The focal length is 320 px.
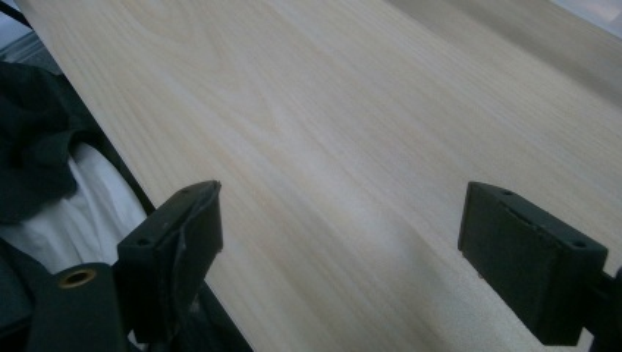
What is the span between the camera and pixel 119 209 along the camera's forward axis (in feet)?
0.736

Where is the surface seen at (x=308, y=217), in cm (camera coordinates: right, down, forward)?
(-0.1, 1.7, 13.2)

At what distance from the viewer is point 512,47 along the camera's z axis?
0.157 m

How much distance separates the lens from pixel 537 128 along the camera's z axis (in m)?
0.140

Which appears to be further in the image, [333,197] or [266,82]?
[266,82]

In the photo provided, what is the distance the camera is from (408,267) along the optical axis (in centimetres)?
12.2

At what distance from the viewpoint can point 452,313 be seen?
0.115m

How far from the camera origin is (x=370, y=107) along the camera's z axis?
0.490 ft

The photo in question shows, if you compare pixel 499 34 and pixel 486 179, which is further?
pixel 499 34

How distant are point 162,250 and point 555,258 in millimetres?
79

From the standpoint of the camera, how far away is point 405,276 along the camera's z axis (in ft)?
0.396

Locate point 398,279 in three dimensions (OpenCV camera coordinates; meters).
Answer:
(0.033, 0.039, 0.120)

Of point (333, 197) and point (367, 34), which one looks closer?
point (333, 197)

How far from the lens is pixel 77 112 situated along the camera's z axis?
25.4 cm

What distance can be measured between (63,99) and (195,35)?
16.2 centimetres

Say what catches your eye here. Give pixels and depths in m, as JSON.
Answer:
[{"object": "table", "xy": [330, 110], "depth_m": 0.151}]

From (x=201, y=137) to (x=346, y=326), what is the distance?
0.103 meters

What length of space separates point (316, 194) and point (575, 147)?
0.113 metres
